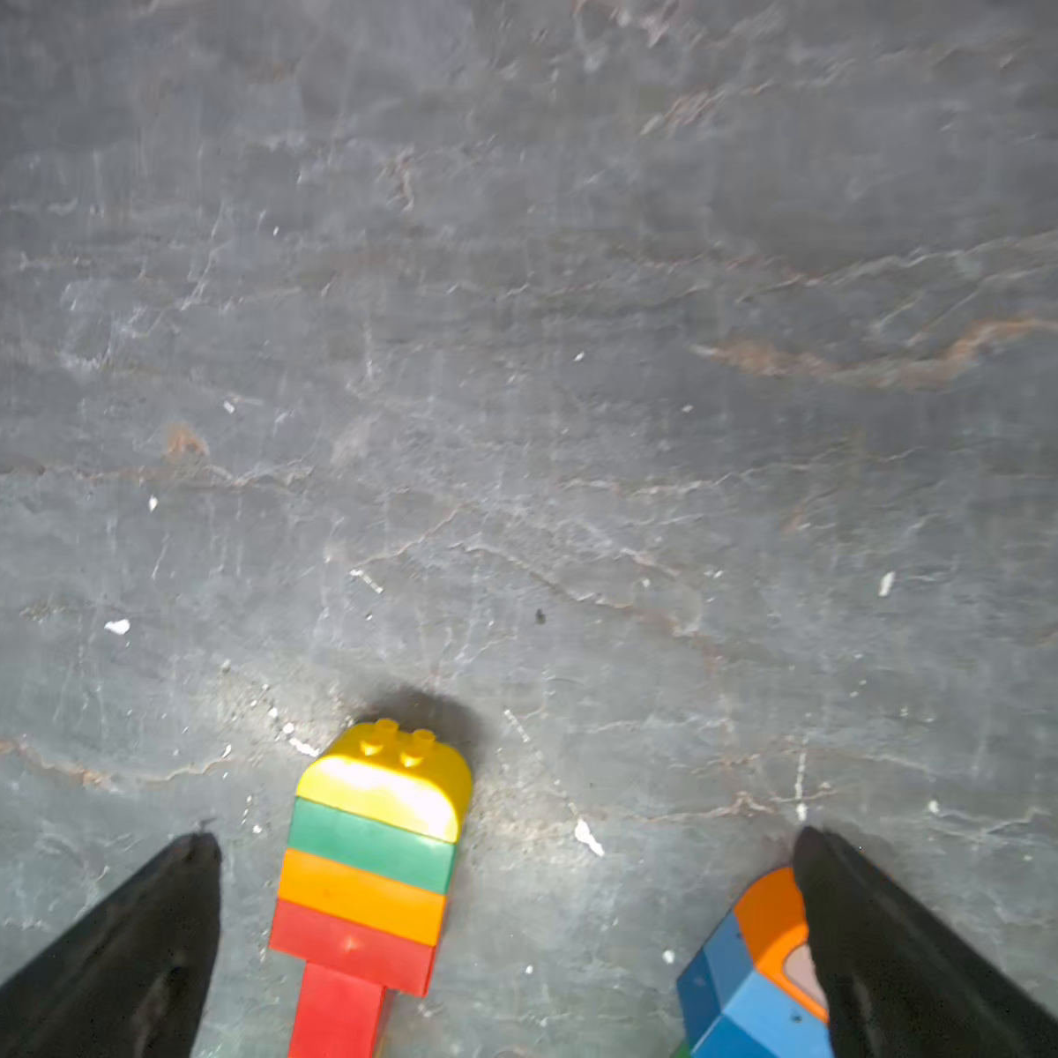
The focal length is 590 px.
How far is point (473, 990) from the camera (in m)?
0.253
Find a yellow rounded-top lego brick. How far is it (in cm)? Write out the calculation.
Position in the image: (395, 777)
Edges: (326, 753), (471, 797)
Size in pixels = sqrt((471 - 326)^2 + (797 - 753)^2) = 152 px
Physical size: about 5.8 cm
Distance = focal length * physical size / size in pixels = 590 * 5.8 / 152 = 22.5 cm
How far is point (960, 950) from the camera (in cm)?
6.9
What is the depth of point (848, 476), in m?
0.227
